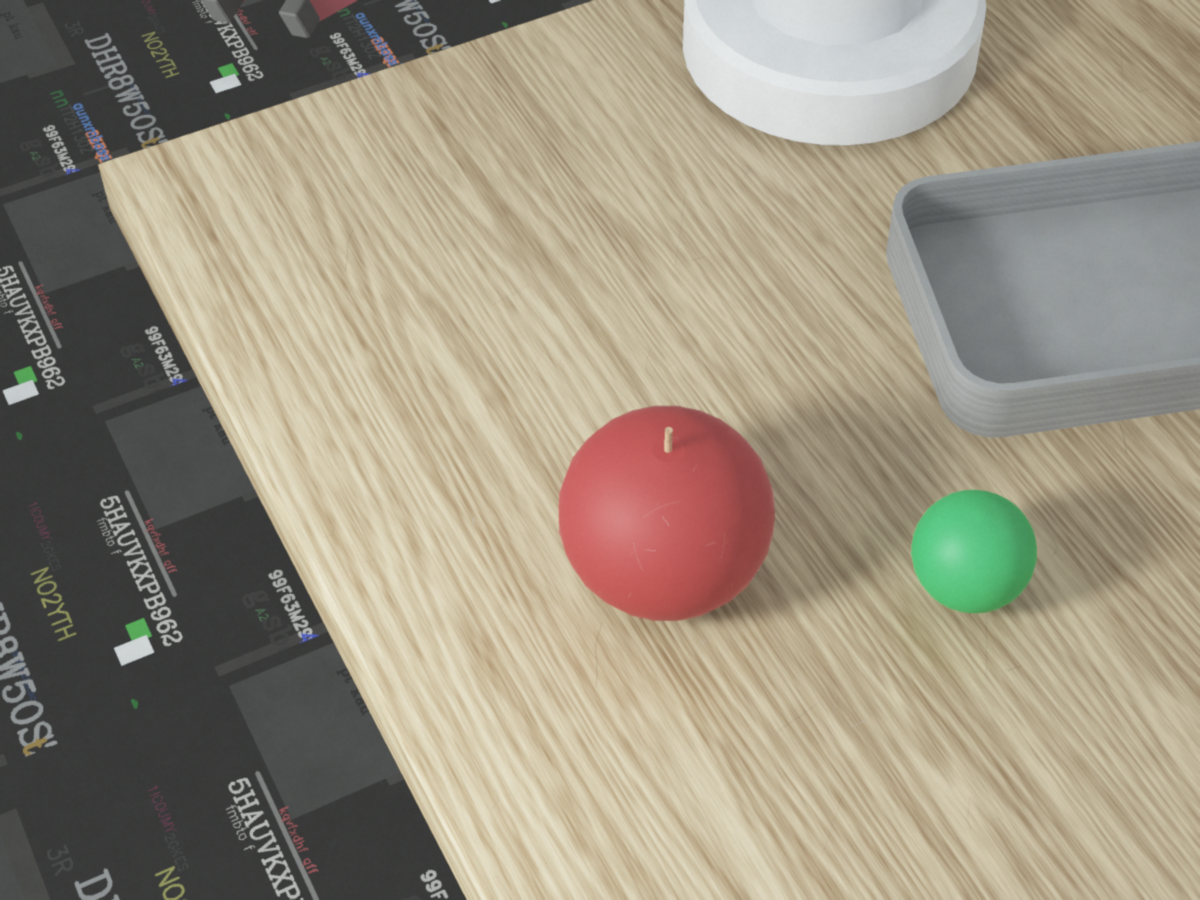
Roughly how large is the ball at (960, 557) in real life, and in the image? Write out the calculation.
Real size ≈ 4.2 cm
Opposite edges: (918, 579), (1029, 523)
Apparent size = √((1029 − 918)² + (579 − 523)²) = 124 px
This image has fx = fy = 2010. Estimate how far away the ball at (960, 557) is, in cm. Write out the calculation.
Distance = focal length × real size / apparent size = 2010 × 4.2 / 124 = 68.1 cm
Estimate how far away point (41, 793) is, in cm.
168.6
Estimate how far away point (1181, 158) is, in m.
0.82
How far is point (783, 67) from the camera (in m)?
0.84
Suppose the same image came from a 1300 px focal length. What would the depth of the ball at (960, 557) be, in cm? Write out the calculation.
Distance = focal length × real size / apparent size = 1300 × 4.2 / 124 = 44.0 cm
